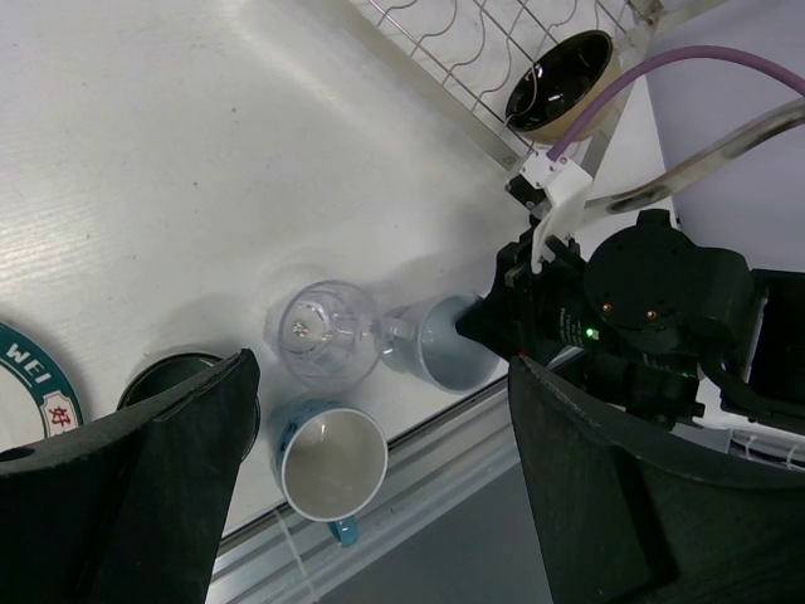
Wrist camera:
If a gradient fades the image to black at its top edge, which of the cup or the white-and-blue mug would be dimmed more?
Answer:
The cup
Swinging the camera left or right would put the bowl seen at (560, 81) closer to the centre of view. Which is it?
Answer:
Right
